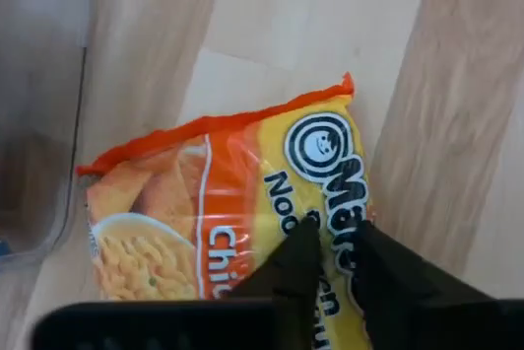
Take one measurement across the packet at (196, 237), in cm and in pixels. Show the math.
True size ~ 8.6 cm
Endpoints: (91, 254), (371, 211)
Size in pixels = sqrt((371 - 91)**2 + (254 - 211)**2) = 283 px
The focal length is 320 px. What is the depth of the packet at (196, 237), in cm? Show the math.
Depth = focal length * true size / size in pixels = 320 * 8.6 / 283 = 9.7 cm
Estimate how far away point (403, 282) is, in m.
0.064
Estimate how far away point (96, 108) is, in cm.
11.8
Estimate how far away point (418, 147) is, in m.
0.102
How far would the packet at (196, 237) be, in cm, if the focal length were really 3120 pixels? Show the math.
Depth = focal length * true size / size in pixels = 3120 * 8.6 / 283 = 94.8 cm
